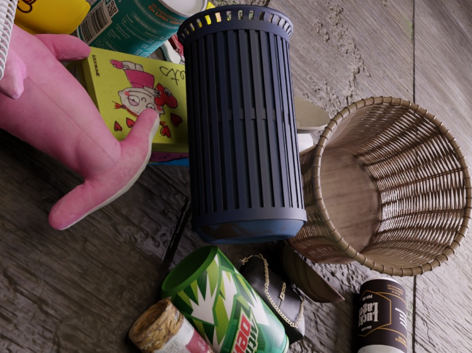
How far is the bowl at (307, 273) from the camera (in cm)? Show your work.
Edge pixels: (279, 243), (340, 301)
True size: about 11.6 cm
Apparent size = sqrt((340 - 279)^2 + (301 - 243)^2) = 84 px
Focal length: about 580 px
Depth = focal length * true size / apparent size = 580 * 11.6 / 84 = 80.1 cm
